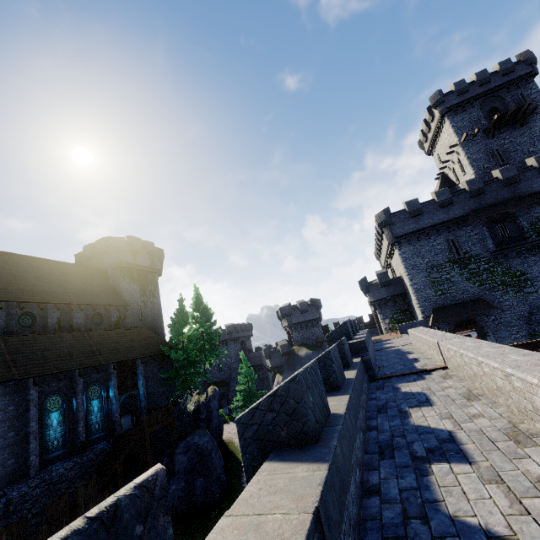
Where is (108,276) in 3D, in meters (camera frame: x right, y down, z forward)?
(-19.45, 0.76, 32.50)

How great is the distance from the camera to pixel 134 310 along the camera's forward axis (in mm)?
31750

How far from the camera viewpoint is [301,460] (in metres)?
3.42

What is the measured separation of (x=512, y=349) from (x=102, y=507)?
8.60m

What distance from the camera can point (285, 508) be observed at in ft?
8.33

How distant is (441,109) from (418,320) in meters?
28.7

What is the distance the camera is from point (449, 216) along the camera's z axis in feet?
94.6

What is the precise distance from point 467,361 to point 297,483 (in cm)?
711

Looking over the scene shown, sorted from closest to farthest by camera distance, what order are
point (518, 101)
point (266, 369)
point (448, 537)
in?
1. point (448, 537)
2. point (518, 101)
3. point (266, 369)

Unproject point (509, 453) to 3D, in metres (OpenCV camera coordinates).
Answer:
(3.82, 2.93, 4.31)

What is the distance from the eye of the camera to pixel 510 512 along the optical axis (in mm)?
3221

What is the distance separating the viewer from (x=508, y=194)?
27281 mm

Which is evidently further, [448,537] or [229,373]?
[229,373]

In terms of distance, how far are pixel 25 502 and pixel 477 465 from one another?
2351cm

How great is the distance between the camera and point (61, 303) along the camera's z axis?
23891 mm

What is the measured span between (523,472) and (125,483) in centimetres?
2568

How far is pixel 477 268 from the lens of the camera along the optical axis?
27578 millimetres

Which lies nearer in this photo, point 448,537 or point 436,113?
point 448,537

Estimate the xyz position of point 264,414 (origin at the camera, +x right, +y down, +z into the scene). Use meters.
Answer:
(-0.08, 2.20, 4.11)

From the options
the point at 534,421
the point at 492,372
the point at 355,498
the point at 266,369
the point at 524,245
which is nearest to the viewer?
the point at 355,498

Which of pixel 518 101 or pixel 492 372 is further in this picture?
pixel 518 101

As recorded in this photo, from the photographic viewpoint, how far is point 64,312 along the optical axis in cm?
2445

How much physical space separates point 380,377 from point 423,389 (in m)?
2.69
